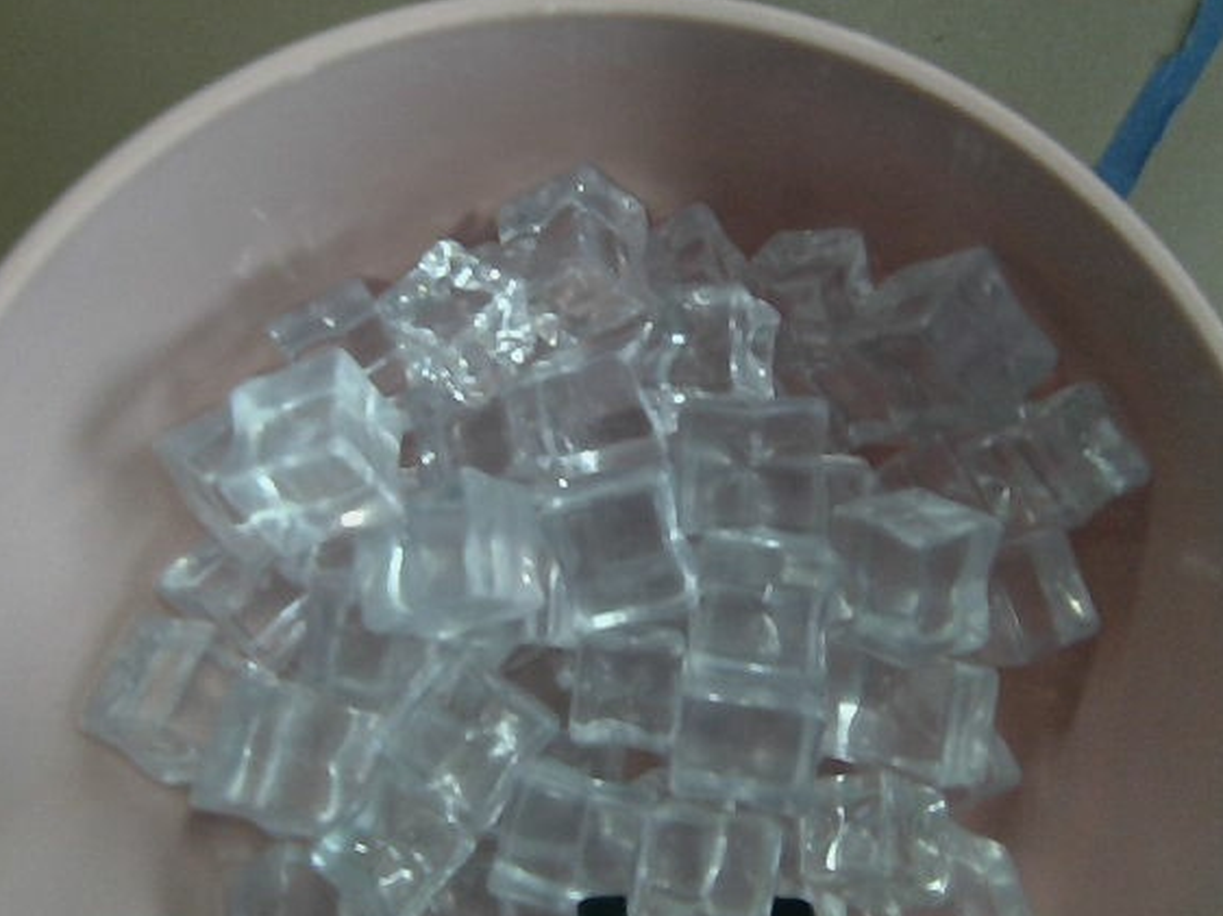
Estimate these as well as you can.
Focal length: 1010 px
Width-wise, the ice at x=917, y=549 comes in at 1 inch.
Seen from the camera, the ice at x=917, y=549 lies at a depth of 7 inches.
